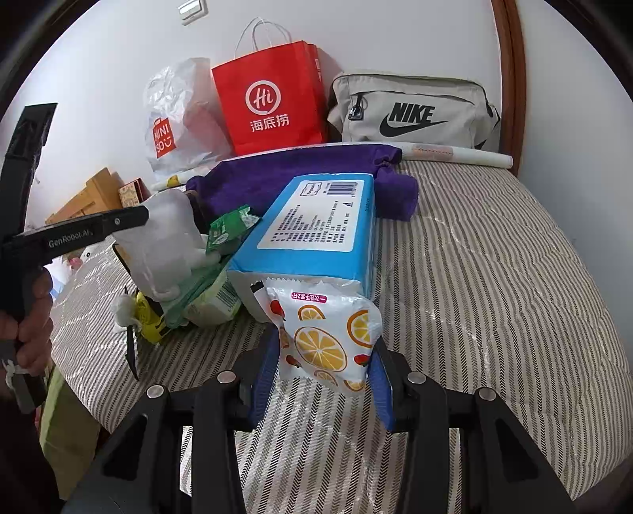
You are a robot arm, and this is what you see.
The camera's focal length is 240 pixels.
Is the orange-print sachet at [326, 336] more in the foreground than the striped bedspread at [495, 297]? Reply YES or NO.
YES
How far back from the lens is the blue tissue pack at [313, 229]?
16.6 cm
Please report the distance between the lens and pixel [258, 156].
44.7 cm
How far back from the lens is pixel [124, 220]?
14.6 cm
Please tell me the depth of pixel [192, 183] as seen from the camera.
39.2 cm
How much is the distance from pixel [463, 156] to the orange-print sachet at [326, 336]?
45.8 cm
